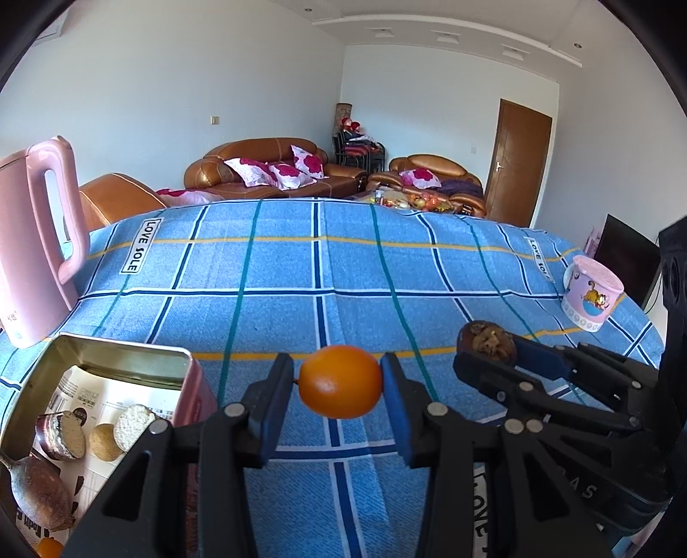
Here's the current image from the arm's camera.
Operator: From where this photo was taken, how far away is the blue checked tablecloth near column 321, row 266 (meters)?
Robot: 0.284 m
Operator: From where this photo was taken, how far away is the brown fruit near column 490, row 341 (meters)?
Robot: 0.129 m
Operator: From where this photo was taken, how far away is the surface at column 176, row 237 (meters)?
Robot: 0.283 m
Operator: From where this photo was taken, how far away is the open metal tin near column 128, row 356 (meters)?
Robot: 0.139 m
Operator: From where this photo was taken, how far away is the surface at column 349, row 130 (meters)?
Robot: 3.407 m
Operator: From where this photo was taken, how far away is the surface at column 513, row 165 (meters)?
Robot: 2.954 m
